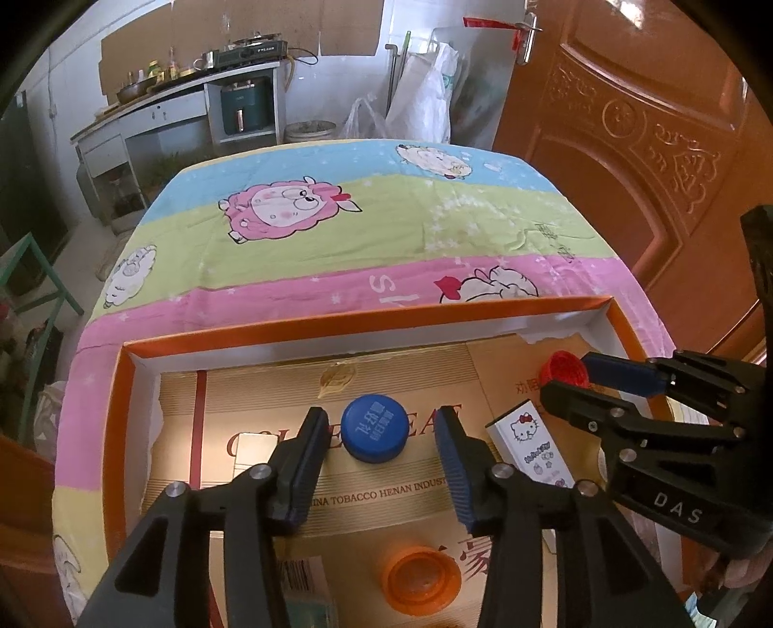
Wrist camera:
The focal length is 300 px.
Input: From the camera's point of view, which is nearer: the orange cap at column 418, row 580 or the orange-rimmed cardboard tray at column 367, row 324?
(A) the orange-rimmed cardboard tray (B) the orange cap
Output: B
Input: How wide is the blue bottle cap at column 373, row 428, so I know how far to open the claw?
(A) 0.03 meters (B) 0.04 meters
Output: A
